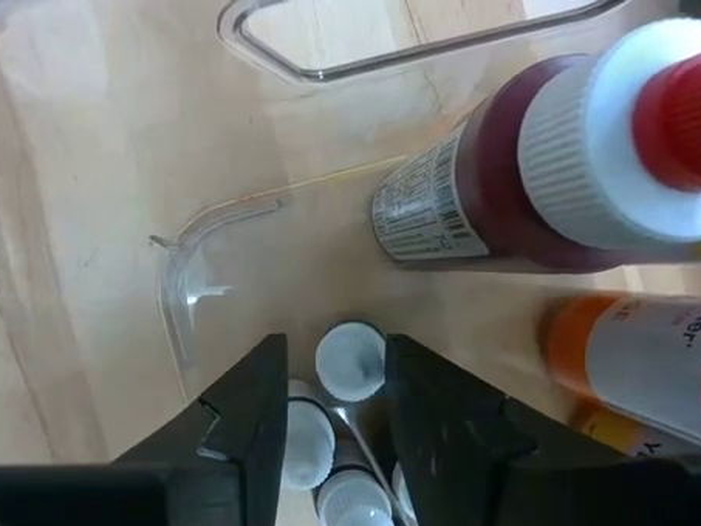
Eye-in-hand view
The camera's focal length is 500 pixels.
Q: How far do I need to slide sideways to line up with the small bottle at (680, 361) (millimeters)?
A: right by 75mm
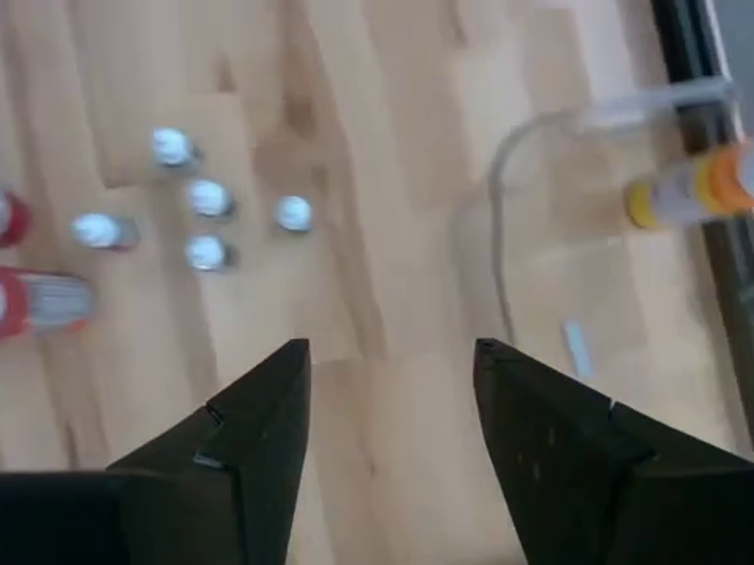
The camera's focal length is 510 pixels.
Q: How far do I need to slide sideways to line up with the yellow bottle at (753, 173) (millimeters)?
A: right by 170mm
